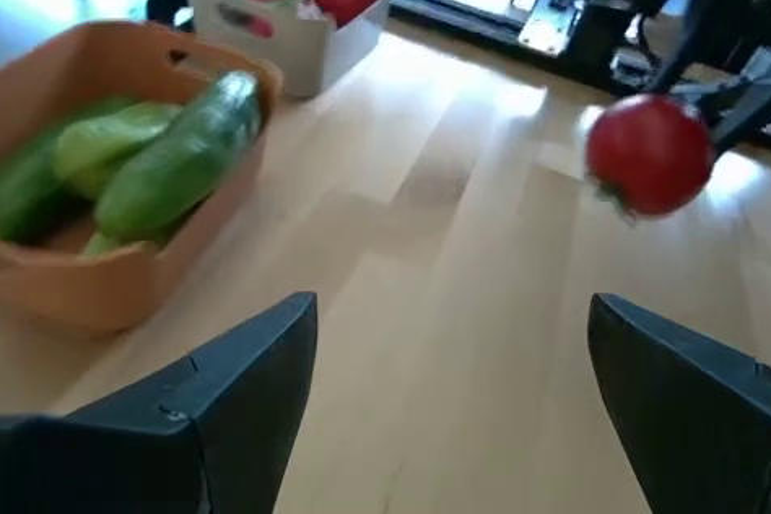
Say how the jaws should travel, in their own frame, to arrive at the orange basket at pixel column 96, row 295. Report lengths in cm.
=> Left by 16.0 cm / down by 6.2 cm / forward by 12.9 cm
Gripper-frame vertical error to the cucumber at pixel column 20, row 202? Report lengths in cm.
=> Down by 3.2 cm
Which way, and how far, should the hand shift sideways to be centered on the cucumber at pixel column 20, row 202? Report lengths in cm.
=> Left by 22.8 cm
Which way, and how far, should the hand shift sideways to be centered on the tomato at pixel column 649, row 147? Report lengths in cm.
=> Right by 12.0 cm
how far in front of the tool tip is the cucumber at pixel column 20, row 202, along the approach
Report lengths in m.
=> 0.183 m
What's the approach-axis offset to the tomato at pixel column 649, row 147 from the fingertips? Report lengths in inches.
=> 7.2 in
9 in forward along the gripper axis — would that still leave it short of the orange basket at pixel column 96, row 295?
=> No
